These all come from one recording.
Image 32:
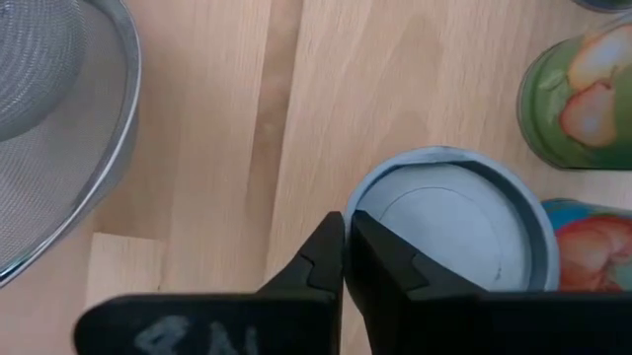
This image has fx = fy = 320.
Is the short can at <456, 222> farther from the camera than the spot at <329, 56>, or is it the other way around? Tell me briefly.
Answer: The farther one is the spot at <329, 56>.
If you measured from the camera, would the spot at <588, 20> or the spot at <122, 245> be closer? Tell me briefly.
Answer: The spot at <588, 20>.
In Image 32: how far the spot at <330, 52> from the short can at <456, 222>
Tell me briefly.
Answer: It comes to 0.096 m.
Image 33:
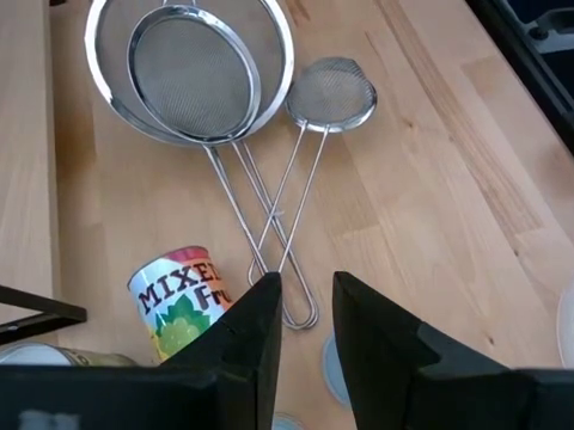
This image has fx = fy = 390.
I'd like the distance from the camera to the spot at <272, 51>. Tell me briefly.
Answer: Looks like 0.366 m.
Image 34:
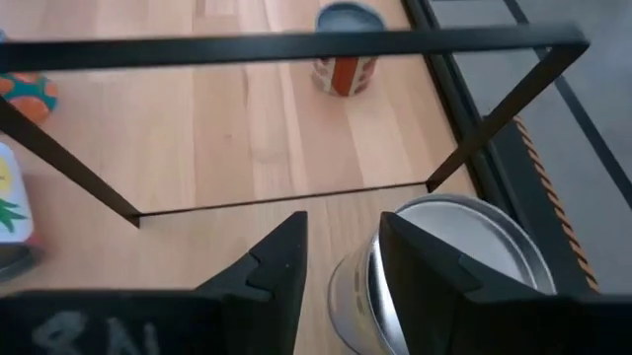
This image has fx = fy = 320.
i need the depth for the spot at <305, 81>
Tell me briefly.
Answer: Estimated at 0.319 m.
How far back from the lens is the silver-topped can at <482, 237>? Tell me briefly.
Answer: Its depth is about 0.123 m.
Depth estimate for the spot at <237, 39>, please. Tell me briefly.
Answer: It's 0.095 m away.
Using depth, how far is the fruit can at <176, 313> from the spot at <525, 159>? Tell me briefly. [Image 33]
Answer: Roughly 0.325 m.
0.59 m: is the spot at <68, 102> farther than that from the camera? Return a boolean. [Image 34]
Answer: False
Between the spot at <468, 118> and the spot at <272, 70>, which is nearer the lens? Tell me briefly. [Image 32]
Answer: Pretty sure it's the spot at <468, 118>.
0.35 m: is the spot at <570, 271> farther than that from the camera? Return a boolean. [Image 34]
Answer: False
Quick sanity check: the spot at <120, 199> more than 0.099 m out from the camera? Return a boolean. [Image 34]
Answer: True
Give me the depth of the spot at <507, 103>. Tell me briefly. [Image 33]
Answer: I'd estimate 0.380 m.
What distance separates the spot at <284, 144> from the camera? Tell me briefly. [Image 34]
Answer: About 0.287 m from the camera.
